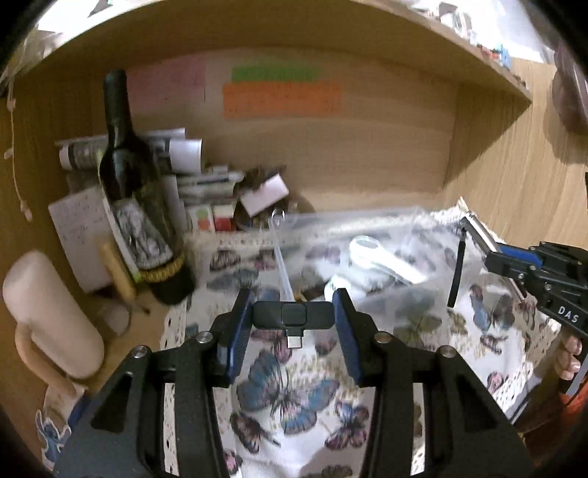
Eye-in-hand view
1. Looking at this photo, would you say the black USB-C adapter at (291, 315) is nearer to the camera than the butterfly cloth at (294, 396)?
Yes.
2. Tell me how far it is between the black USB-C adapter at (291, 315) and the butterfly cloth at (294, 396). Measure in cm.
Roughly 12.0 cm in a straight line.
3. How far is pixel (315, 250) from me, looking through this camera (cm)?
Pixel (315, 250) sits about 35.5 cm away.
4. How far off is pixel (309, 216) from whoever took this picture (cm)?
Its depth is about 30.4 cm.
